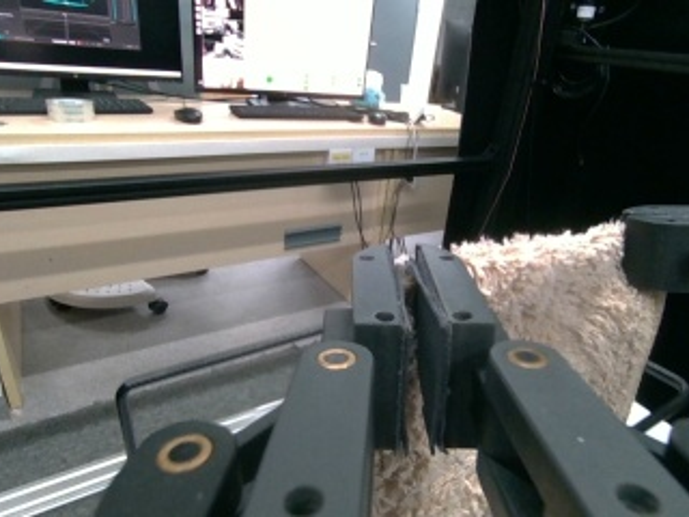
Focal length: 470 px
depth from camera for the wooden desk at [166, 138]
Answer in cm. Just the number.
117.6
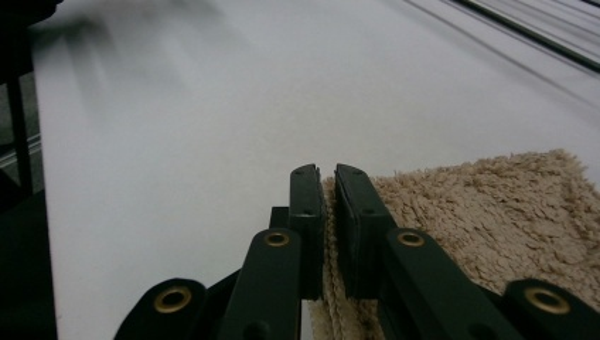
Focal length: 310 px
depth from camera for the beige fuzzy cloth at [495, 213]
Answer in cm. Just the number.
10.1
